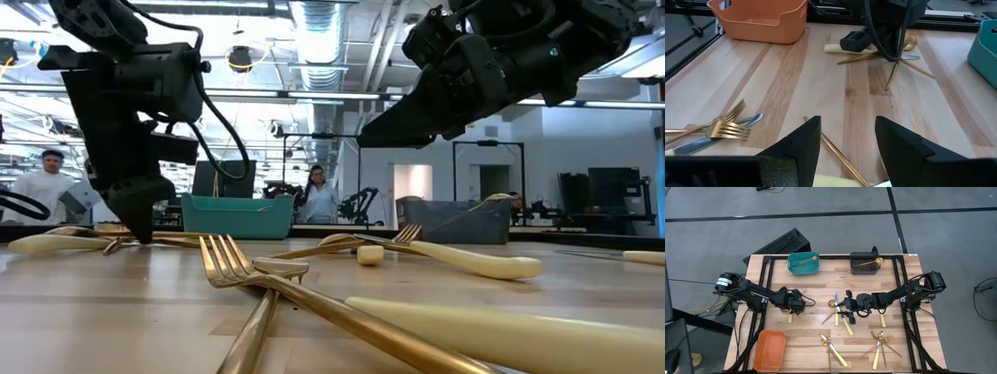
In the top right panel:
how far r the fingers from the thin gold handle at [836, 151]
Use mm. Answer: Approx. 118 mm
